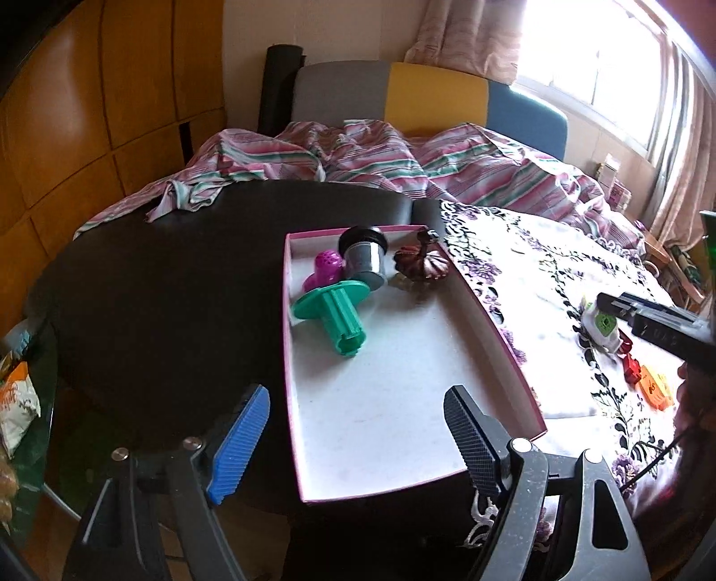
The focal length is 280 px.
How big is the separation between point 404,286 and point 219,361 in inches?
8.49

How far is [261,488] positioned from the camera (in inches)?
6.60

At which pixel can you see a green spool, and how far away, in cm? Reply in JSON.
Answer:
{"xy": [336, 317], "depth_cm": 23.4}

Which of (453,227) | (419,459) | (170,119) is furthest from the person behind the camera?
(170,119)

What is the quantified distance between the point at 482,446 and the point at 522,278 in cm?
36.2

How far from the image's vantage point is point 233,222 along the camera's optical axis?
427mm

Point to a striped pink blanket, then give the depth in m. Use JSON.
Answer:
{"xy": [358, 157], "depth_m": 0.663}

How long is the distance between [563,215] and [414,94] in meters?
0.67

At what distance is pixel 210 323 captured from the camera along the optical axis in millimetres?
275

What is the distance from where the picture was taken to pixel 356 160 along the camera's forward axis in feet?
2.16

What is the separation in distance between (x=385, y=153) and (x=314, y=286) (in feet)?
1.81

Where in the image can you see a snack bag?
(18, 402)

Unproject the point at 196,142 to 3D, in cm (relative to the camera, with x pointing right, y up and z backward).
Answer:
(-75.0, 80.3, -95.3)

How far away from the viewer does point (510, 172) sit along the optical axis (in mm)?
595

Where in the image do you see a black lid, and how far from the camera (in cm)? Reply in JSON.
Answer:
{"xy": [361, 235], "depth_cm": 29.5}

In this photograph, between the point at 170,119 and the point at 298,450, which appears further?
the point at 170,119

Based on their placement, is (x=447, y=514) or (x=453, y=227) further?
(x=453, y=227)

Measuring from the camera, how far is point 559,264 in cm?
40.0

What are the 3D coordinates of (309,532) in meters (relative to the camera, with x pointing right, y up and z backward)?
(-0.032, -0.156, -0.146)

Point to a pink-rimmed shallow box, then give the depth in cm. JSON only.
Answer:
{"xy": [402, 380], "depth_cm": 23.2}

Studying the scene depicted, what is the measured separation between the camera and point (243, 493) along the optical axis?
0.534 ft

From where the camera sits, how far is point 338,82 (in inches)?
30.71
